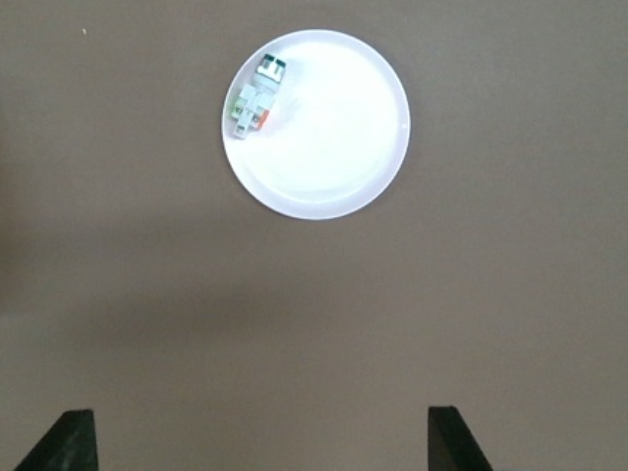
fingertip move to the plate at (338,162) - right by 5 cm, then up by 6 cm, then forward by 42 cm
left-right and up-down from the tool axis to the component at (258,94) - left by 2 cm, then up by 13 cm
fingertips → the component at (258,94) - 41 cm
